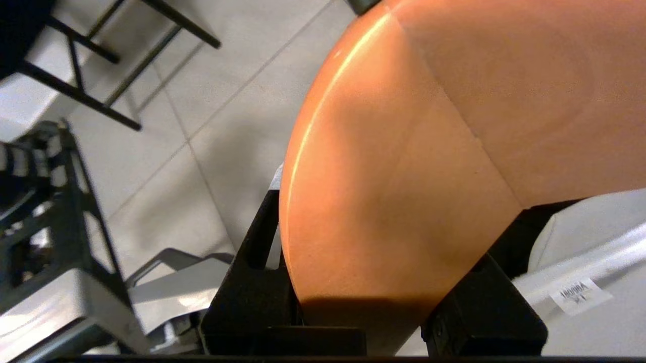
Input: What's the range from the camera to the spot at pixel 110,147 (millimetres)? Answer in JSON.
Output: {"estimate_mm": 1195}
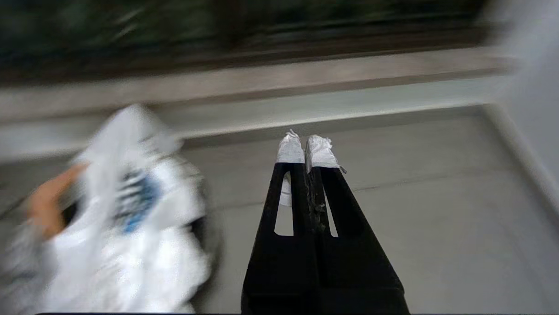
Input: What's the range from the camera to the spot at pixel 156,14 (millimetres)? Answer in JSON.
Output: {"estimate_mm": 710}
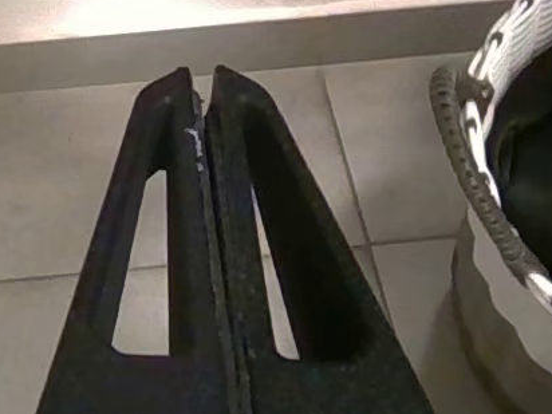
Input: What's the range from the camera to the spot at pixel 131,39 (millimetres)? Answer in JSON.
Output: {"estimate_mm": 891}
